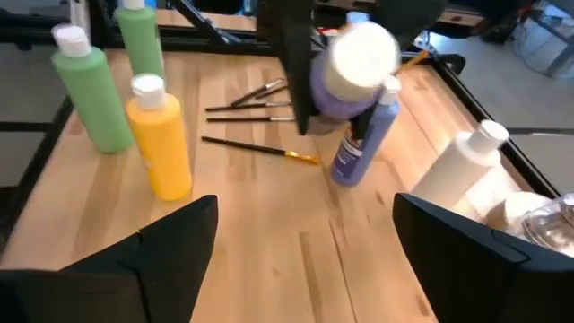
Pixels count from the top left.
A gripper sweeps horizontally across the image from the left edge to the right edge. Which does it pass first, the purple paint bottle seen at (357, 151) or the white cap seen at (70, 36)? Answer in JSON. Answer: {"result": "the white cap"}
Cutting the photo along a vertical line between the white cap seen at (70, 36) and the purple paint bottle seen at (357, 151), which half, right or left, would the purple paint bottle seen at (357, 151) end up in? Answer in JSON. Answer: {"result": "right"}
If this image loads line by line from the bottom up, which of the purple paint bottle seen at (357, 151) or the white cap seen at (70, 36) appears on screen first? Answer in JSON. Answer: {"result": "the purple paint bottle"}
